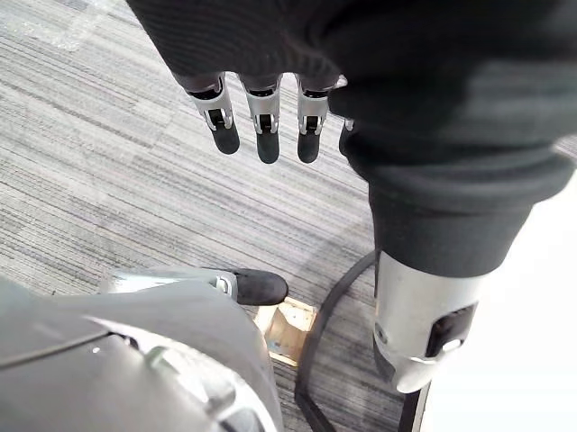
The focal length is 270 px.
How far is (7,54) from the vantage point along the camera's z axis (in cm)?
61.9

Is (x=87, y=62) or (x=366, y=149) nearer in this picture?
(x=366, y=149)

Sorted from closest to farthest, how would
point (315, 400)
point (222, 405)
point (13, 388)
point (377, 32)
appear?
point (377, 32), point (13, 388), point (222, 405), point (315, 400)

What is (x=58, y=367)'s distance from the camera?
8.2cm

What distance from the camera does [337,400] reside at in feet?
1.644

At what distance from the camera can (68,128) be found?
1.914 feet

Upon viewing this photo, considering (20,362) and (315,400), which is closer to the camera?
(20,362)

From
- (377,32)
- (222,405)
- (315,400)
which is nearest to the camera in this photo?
(377,32)

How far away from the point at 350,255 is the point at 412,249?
0.527 metres

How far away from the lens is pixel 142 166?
0.578m

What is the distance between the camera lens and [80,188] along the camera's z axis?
1.812 ft

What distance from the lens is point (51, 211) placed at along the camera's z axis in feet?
1.756

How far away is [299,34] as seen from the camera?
2.58 inches

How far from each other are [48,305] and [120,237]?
535 mm

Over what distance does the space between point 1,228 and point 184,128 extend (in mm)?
398

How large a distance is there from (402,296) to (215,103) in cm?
14.0

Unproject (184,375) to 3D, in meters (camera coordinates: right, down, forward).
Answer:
(-0.045, 0.061, 0.111)

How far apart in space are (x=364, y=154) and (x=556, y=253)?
238 millimetres

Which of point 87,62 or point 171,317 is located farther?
point 87,62

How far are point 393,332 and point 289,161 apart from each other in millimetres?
577

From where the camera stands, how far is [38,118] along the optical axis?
583 millimetres

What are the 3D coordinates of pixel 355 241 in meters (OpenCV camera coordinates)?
(0.128, 0.037, 0.588)

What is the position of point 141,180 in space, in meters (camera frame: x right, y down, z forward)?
(-0.323, -0.092, 0.570)
